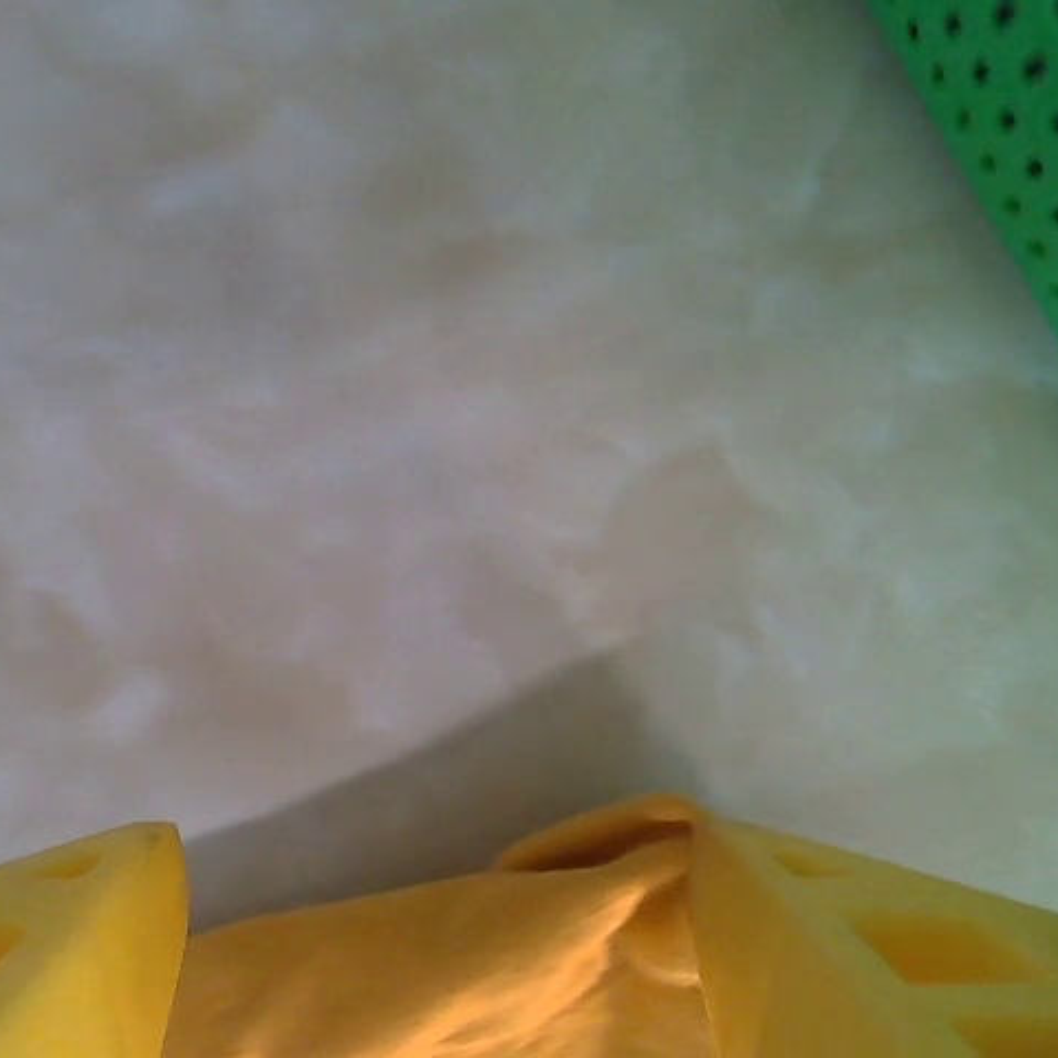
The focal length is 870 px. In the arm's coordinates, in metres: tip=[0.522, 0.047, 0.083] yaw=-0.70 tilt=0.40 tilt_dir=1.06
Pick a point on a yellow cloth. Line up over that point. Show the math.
Yellow cloth: pixel (552, 953)
Going straight down, the gripper lands at: (463, 711)
Error right in the picture ≈ 0.014 m
Error up in the picture ≈ -0.032 m
Picture right, in the arm's axes = (cos(yaw), sin(yaw)) = (cos(-0.70), sin(-0.70)) = (0.765, -0.644)
Picture up, in the arm's axes = (-sin(yaw), cos(yaw)) = (0.644, 0.765)
Move = error right · picture right + error up · picture up = 0.014 · (0.765, -0.644) + (-0.032) · (0.644, 0.765) = (-0.010, -0.033) m
Target = tip + move = (0.522, 0.047) + (-0.010, -0.033) = (0.512, 0.014) m
Distance to move = √((-0.010)² + (-0.033)²) = 0.034 m
Lined up before the move (within 0.02 m)? 0.034 ≥ 0.02, so no
